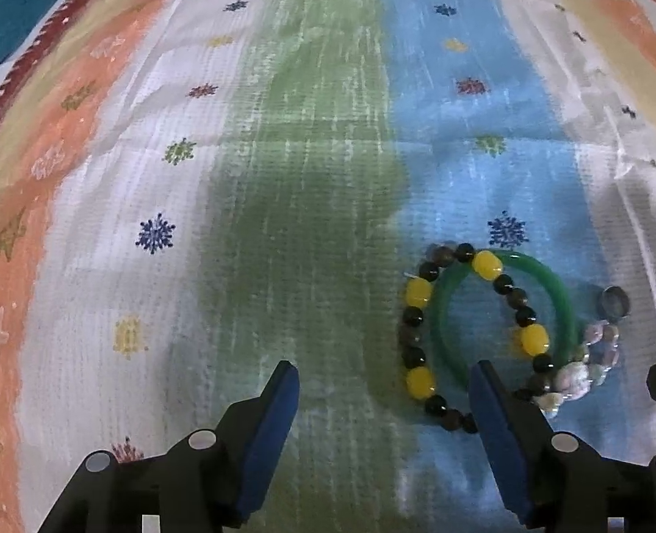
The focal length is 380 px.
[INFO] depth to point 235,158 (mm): 209
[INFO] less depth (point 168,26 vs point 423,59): point 423,59
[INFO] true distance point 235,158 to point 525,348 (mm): 187
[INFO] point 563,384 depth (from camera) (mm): 133
